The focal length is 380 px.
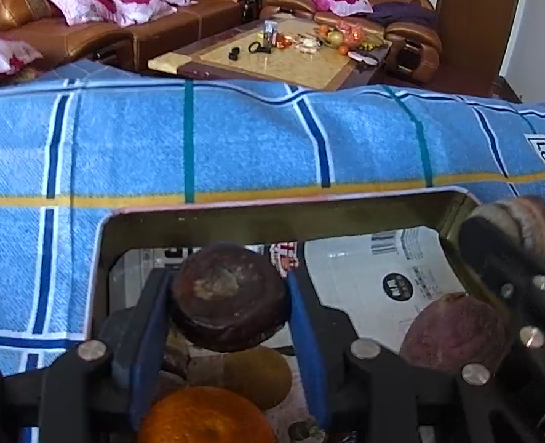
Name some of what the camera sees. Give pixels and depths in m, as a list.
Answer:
- coffee table (282,55): 1.454 m
- blue checked cloth (178,157): 0.202 m
- small tan fruit (258,375): 0.134 m
- purple-brown fruit (454,332): 0.128 m
- dark brown round fruit (230,295): 0.110 m
- open box (288,215): 0.186 m

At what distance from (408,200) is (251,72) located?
3.923 feet

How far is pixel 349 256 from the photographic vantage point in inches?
8.12

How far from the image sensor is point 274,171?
21.1 centimetres

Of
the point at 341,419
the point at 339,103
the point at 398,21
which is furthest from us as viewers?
the point at 398,21

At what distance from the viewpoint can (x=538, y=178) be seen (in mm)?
255

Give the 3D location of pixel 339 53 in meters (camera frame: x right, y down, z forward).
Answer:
(0.324, -0.761, 1.592)

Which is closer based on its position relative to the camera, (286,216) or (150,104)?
(286,216)

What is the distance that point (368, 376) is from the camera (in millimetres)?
75

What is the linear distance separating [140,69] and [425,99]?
1901 mm

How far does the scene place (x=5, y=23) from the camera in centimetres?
146.8

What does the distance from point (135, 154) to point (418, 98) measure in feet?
0.679

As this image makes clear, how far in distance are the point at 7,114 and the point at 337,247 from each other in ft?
0.703

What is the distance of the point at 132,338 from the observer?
8.2cm

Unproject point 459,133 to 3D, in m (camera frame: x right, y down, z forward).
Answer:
(0.140, -0.061, 0.250)

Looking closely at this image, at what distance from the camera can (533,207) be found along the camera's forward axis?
0.119 meters

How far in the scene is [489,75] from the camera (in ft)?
11.258

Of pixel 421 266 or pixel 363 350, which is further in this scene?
pixel 421 266
